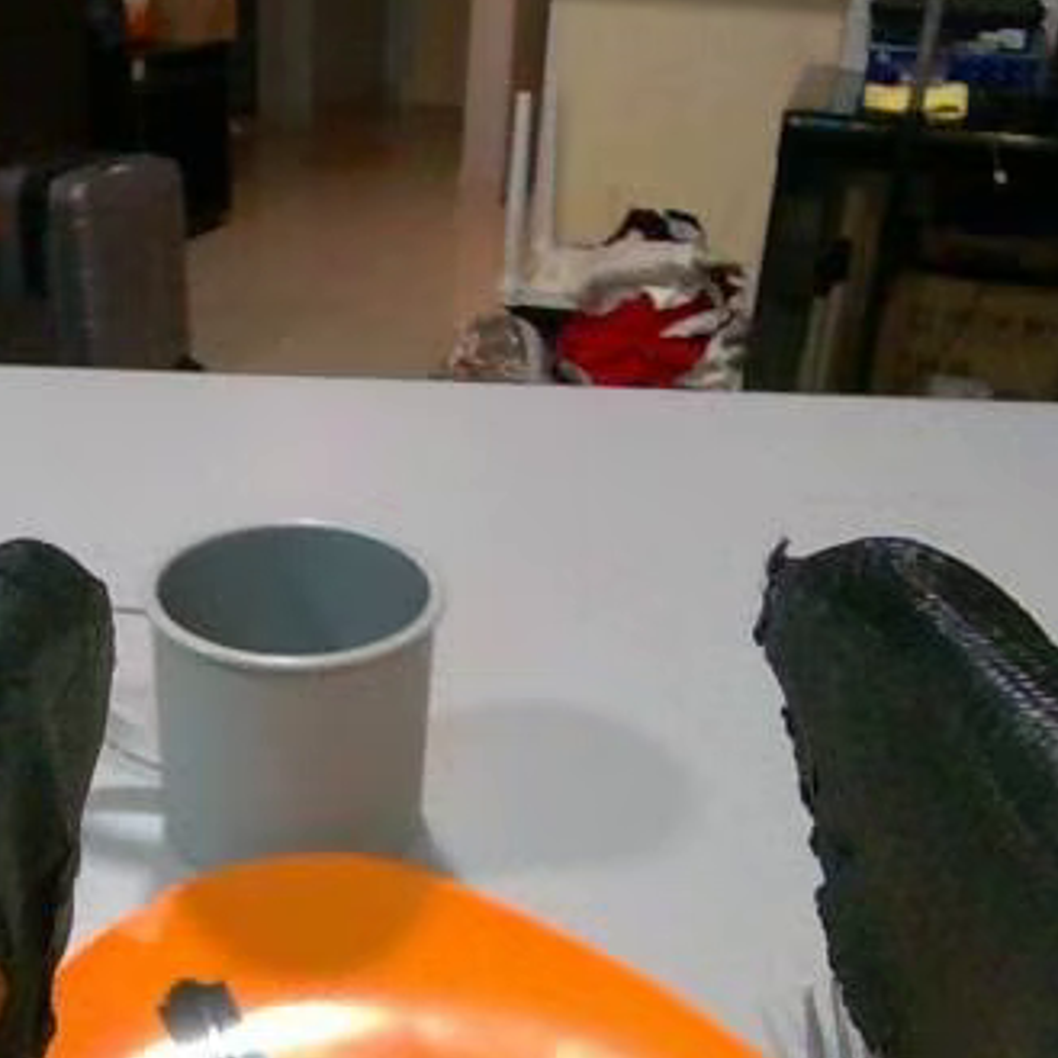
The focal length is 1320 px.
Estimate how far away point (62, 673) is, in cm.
8.5
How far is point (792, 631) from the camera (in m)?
0.09
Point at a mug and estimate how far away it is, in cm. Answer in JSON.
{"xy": [291, 683], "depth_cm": 32.7}
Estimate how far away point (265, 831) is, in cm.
34.9
